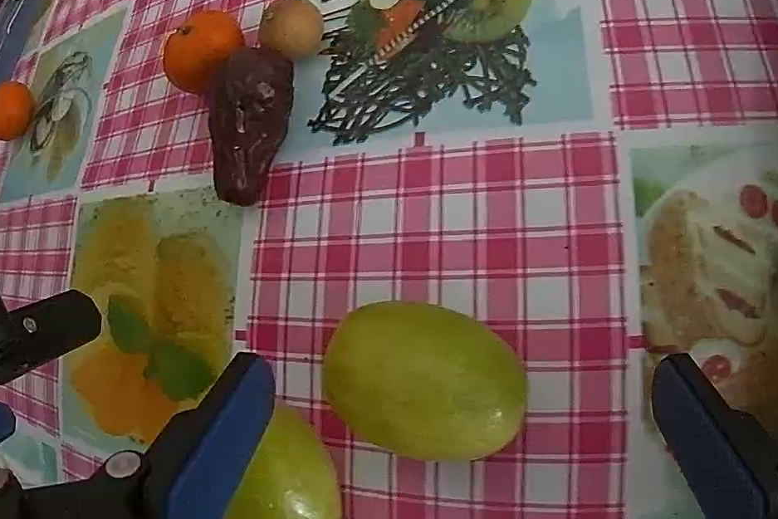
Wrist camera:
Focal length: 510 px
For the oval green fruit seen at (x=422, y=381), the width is 5.0 cm.
